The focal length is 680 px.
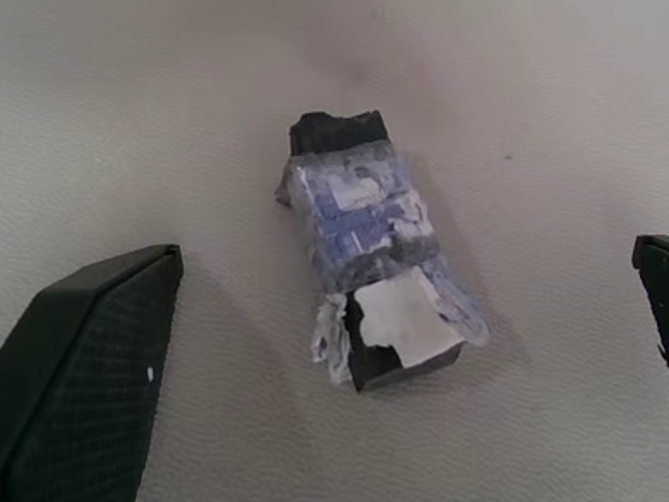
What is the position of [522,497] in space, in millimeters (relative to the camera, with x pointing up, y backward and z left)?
(-35, -97, -26)

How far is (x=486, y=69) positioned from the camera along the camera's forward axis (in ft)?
0.43

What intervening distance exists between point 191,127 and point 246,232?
0.85 inches

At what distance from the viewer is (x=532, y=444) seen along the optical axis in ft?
0.33

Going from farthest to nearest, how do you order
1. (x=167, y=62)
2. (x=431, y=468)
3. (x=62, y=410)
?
1. (x=167, y=62)
2. (x=431, y=468)
3. (x=62, y=410)

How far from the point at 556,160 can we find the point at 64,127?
0.284ft

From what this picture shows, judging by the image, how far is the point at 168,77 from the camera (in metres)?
0.12

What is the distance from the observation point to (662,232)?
0.12 meters

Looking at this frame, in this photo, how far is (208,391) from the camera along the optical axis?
98 millimetres

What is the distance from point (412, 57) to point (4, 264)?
0.263 ft

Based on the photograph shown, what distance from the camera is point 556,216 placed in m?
0.12

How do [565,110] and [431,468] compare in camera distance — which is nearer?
[431,468]

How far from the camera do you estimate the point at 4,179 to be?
10.7 centimetres

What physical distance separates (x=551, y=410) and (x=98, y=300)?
0.07 m

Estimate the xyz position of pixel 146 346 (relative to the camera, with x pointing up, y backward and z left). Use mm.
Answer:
(-12, -85, 23)

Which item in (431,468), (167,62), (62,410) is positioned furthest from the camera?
(167,62)

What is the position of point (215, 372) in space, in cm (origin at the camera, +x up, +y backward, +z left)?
(-1.7, -10.0, 1.7)

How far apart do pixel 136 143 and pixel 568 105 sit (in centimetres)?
8.1

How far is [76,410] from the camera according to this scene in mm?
68

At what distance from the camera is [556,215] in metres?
0.12

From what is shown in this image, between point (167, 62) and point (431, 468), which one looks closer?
point (431, 468)

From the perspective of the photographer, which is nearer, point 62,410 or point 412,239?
point 62,410

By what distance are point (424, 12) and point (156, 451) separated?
0.10 m
